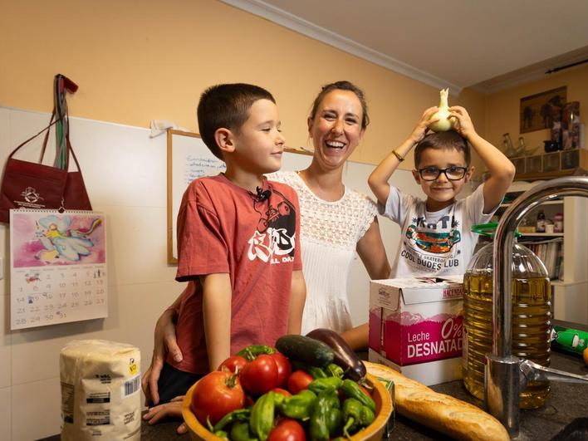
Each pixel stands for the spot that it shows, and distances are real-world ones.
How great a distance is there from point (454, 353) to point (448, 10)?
2357 mm

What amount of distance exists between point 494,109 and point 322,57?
7.22ft

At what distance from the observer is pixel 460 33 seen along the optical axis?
8.60 feet

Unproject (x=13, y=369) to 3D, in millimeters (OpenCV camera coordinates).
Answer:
(-1186, 633, 1588)

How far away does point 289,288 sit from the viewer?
2.93ft

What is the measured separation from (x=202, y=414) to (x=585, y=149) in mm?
3704

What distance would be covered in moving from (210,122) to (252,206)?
258 millimetres

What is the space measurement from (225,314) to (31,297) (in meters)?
1.30

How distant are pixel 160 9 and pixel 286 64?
858mm

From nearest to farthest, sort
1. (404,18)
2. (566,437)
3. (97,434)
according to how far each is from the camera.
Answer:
(97,434) → (566,437) → (404,18)

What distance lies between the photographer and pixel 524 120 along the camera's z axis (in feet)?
11.6

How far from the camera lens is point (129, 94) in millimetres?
1901

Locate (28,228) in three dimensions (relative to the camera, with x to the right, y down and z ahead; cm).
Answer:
(-112, 3, 158)

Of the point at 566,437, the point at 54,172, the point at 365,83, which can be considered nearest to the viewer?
the point at 566,437

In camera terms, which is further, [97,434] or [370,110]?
[370,110]

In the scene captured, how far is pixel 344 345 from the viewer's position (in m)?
0.55

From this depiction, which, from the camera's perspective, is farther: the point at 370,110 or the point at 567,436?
the point at 370,110

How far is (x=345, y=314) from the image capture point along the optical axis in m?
1.18

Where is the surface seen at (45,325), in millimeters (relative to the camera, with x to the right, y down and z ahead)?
(-1090, 463, 1641)

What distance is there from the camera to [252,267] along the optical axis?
0.83 metres

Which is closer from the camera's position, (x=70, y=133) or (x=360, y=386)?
(x=360, y=386)

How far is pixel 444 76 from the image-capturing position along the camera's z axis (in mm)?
3370

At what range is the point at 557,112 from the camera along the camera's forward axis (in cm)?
327
